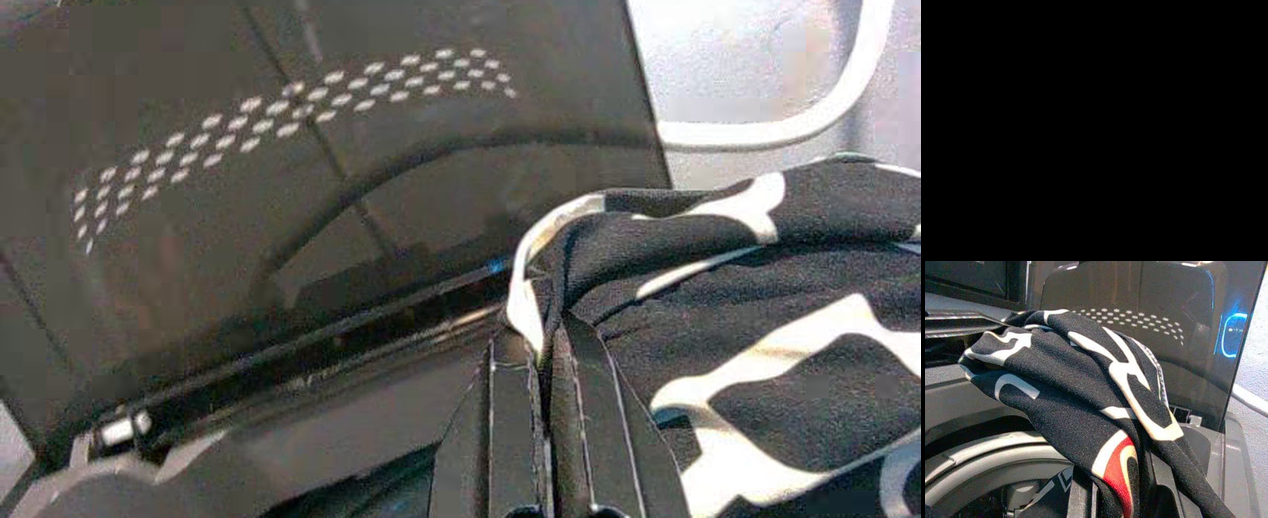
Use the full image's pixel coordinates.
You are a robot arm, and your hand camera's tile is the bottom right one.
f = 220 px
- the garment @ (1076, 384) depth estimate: 0.074 metres
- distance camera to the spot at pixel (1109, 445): 0.069 metres
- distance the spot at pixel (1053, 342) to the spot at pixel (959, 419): 0.351 metres
